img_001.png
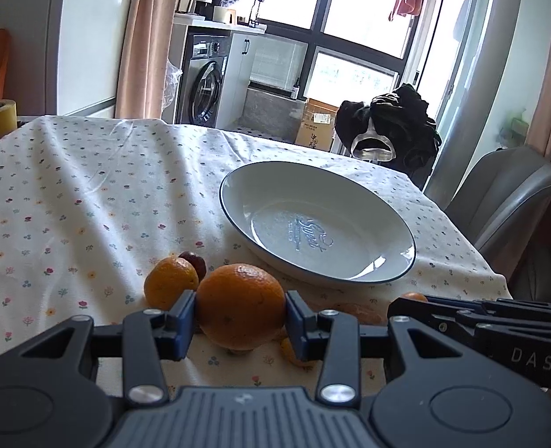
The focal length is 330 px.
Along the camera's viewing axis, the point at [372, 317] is 24.7 cm out.
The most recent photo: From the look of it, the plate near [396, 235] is 34.5 cm from the camera.
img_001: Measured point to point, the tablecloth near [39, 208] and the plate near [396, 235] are 37.5 cm apart.
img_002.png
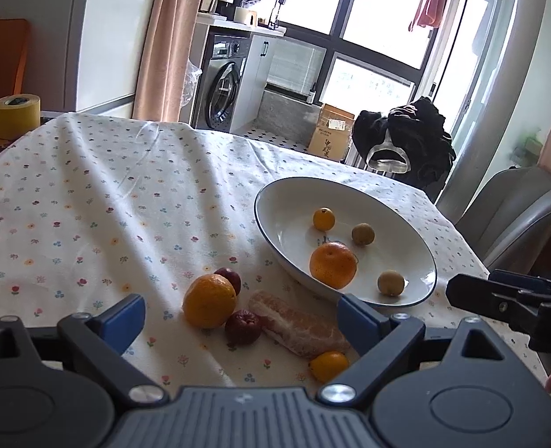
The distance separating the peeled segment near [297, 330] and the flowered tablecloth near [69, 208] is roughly 24.5 cm.
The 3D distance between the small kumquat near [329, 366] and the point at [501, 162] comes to 136.5 cm.
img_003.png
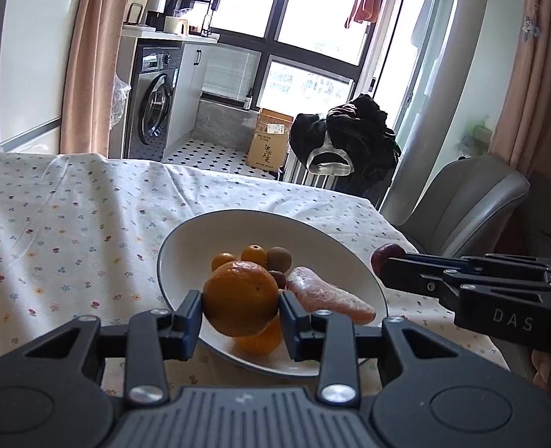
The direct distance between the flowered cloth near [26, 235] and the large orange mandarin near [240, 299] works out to 26.3 cm.
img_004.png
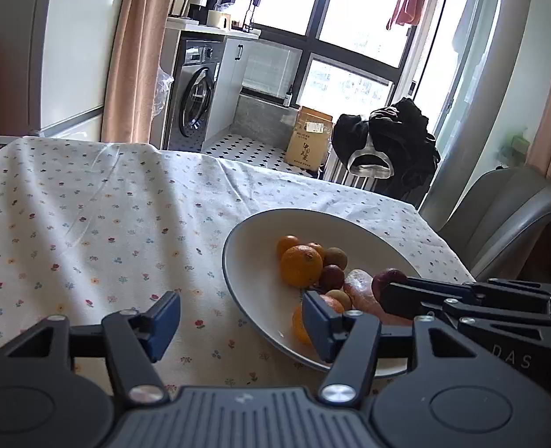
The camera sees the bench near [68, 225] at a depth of 27.8 cm.
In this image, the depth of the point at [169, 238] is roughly 30.7 cm.
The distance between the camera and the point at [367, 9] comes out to 217.5 cm.
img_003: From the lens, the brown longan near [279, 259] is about 32.5 cm away.
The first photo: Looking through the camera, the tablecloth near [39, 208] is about 26.3 cm away.
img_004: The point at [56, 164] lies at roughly 35.8 cm from the camera.
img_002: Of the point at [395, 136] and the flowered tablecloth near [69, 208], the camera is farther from the point at [395, 136].
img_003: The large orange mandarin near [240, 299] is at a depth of 14.4 cm.
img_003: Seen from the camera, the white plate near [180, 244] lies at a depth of 28.2 cm.
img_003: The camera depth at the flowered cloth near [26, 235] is 26.1 cm.
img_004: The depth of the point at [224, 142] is 254.2 cm.
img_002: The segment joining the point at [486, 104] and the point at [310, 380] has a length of 137.2 cm.
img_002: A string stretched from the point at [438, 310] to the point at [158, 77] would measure 119.5 cm.
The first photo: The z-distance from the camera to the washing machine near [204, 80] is 174.4 cm.
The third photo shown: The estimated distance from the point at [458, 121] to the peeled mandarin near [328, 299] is 124.0 cm.
